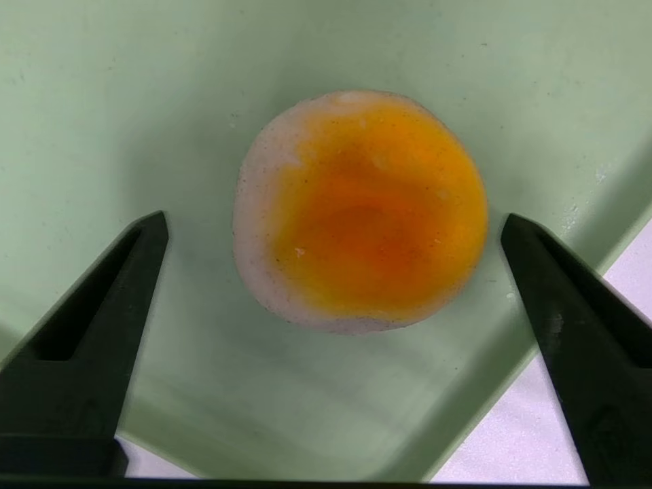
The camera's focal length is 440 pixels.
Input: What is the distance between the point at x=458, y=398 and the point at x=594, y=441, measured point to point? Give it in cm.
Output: It comes to 7.3 cm.
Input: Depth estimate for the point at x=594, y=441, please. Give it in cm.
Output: Around 8.2 cm.
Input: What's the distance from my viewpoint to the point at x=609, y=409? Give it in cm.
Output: Roughly 7.8 cm from the viewpoint.
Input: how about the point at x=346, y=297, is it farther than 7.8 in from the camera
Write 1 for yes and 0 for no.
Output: 0
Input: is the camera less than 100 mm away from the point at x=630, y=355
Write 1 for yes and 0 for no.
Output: 1
